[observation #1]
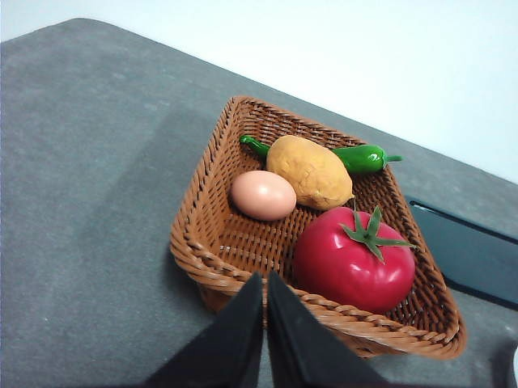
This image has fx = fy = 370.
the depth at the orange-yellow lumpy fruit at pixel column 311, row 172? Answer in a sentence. I'd estimate 13.6 in.
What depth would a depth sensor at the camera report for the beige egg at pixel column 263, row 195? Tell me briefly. 12.2 in or so.
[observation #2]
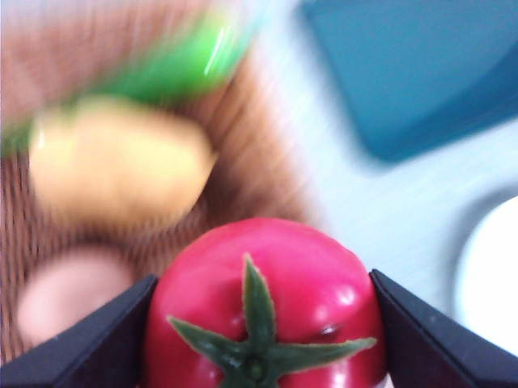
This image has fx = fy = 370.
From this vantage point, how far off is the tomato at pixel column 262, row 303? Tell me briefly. Depth: 3.9 in.
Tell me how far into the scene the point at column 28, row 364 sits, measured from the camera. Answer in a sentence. Its depth is about 2.9 in.
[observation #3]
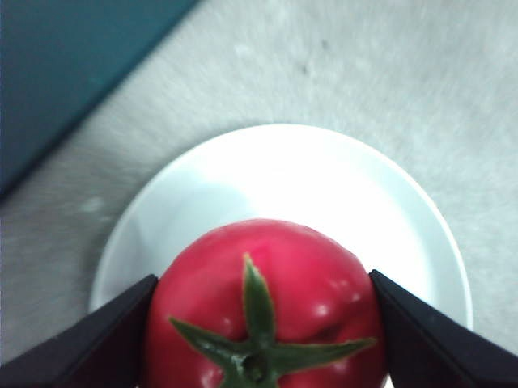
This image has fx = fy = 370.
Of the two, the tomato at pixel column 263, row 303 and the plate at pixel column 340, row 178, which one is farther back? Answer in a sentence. The plate is more distant.
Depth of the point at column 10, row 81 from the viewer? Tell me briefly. Roughly 7.8 in.
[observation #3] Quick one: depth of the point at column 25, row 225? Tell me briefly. Roughly 7.4 in.
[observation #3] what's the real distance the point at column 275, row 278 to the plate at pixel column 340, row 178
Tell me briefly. Around 4.7 in, point to point.
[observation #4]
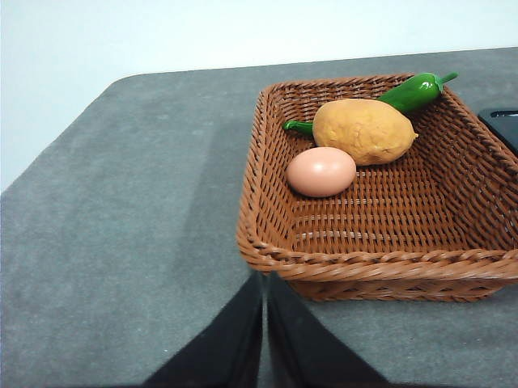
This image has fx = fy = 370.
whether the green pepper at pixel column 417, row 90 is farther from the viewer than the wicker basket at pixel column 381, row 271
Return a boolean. True
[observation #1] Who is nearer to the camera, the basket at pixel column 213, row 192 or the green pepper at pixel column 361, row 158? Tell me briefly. Looks like the basket.
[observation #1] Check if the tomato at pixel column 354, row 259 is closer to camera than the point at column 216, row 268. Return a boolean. False
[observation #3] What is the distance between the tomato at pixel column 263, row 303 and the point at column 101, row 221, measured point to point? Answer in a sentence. My estimate is 5.0 in.
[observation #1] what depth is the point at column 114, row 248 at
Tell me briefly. Close to 10.3 in.
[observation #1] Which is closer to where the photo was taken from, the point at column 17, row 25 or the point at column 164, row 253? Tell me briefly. Going with the point at column 164, row 253.
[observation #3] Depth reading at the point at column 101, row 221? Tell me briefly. About 7.6 in from the camera.
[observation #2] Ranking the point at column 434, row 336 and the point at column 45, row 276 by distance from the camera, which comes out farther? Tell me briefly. Probably the point at column 45, row 276.
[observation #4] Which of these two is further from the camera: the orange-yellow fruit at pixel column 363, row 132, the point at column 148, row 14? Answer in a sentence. The point at column 148, row 14 sits farther back.
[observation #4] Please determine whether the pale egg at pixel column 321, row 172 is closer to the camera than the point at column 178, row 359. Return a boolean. False
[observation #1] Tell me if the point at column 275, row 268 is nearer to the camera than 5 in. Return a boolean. False
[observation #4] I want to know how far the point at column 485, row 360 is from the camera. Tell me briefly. Depth: 8.3 in.
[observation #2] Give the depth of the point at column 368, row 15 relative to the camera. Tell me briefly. Depth: 13.6 in.
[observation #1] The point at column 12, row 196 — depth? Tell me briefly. Roughly 10.4 in from the viewpoint.
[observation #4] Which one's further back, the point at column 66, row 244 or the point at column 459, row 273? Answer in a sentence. It's the point at column 66, row 244.
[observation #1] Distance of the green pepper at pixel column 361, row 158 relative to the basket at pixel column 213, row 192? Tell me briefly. About 7.8 in apart.
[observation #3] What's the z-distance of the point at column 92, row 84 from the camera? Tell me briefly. Close to 8.0 in.
